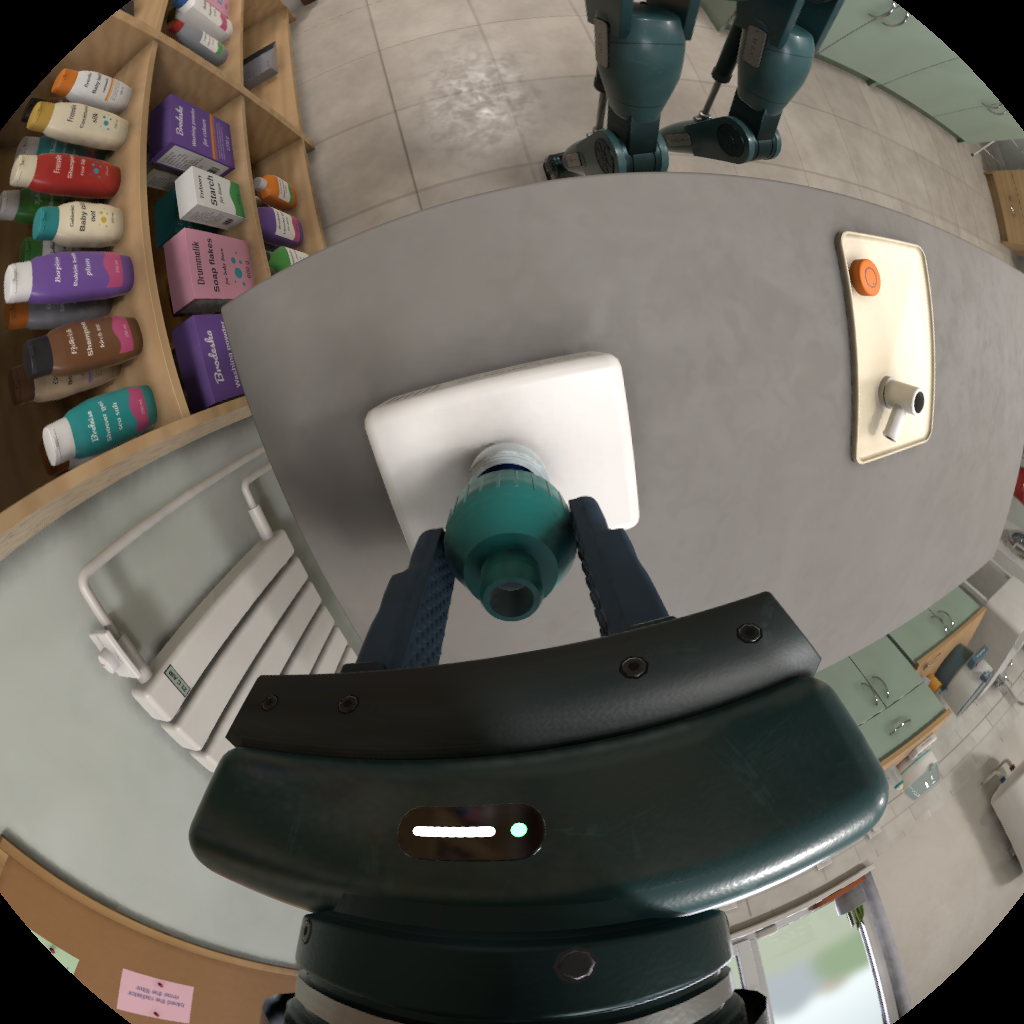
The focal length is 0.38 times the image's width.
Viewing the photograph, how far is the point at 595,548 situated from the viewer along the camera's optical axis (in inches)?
4.39

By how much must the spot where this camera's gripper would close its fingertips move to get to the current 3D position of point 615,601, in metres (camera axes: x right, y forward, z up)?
(0.026, -0.064, -0.012)

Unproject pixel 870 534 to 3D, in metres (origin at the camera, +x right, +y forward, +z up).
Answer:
(0.415, 0.308, -0.026)

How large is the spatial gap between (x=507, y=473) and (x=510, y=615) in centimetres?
5.3

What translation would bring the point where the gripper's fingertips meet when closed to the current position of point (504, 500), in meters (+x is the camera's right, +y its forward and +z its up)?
(-0.002, -0.024, 0.013)

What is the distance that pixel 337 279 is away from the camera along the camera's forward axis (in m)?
0.214

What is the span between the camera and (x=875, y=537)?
0.310 m

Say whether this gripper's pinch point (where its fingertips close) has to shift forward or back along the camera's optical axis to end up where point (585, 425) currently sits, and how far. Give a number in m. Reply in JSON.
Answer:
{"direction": "forward", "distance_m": 0.051}

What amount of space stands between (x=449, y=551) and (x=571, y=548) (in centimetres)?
4.4

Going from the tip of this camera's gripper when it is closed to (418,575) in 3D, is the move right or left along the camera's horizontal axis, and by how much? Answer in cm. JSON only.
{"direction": "left", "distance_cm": 3.0}

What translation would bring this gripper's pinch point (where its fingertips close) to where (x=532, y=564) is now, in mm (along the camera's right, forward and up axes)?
(7, -32, -7)

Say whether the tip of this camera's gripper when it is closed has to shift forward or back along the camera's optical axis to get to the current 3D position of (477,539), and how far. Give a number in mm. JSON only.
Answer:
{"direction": "back", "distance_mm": 29}

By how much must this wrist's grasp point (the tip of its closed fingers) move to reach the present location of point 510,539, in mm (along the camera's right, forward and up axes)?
(0, -30, 0)

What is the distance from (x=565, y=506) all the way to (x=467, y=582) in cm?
4.6

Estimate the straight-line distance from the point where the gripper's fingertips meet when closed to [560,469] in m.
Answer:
0.075

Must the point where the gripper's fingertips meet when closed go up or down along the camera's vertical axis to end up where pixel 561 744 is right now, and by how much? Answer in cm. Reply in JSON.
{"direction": "down", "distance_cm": 2.4}

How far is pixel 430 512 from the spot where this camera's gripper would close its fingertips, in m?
0.088

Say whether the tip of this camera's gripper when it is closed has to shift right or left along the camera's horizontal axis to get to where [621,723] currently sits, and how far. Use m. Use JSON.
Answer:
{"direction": "right", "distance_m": 0.016}

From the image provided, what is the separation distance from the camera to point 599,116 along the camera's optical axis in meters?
0.408

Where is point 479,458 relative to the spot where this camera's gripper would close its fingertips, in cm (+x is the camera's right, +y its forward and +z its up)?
(-1.6, 3.9, 3.6)
